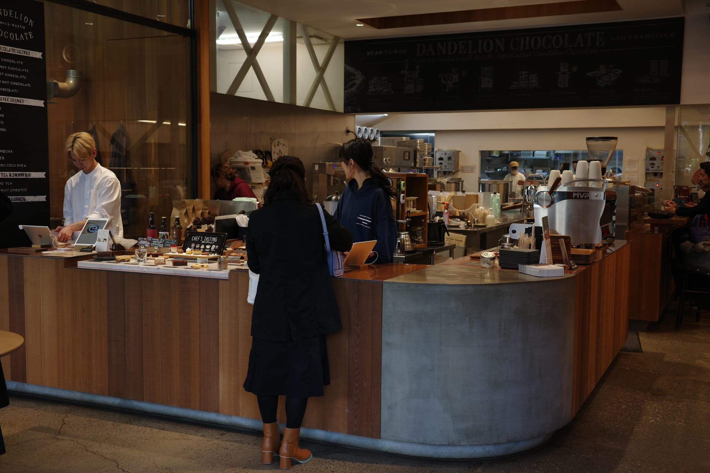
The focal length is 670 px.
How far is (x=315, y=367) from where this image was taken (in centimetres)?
322

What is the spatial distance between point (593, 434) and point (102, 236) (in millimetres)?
3193

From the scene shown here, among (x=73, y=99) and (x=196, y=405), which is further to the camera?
(x=73, y=99)

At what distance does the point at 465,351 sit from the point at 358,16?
591 centimetres

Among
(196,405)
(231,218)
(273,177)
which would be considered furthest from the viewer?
(231,218)

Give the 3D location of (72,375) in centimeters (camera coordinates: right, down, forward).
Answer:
(-172, 85, 410)

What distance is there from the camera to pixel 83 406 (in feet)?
13.6

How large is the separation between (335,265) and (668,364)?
10.7ft

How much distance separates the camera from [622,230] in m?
6.21

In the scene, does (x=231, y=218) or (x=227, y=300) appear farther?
(x=231, y=218)

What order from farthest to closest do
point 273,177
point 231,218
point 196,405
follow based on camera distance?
point 231,218
point 196,405
point 273,177

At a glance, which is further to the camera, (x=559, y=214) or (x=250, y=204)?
(x=250, y=204)

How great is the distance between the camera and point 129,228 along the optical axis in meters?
6.23

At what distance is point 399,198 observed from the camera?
5.98 meters

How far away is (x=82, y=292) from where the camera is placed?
4.03 m

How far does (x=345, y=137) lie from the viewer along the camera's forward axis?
407 inches

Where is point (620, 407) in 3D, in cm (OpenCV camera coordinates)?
(167, 107, 423)

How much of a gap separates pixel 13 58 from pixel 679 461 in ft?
16.1

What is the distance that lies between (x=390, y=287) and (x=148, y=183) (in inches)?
154

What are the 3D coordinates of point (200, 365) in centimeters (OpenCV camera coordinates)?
(-86, 72, 374)

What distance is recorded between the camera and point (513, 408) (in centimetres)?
330

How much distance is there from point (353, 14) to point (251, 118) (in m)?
1.75

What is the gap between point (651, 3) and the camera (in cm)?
718
